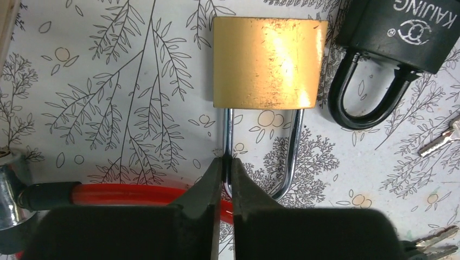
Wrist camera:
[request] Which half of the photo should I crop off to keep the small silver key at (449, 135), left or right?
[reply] left
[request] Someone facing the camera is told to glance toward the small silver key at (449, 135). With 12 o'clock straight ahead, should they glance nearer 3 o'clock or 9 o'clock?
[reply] 9 o'clock
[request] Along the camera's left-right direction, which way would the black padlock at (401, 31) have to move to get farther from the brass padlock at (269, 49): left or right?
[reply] right
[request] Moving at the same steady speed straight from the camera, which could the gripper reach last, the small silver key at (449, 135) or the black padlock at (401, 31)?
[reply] the small silver key
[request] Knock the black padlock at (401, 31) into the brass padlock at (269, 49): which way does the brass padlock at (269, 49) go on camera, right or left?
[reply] left
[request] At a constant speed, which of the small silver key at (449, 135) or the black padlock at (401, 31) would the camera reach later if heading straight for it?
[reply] the small silver key
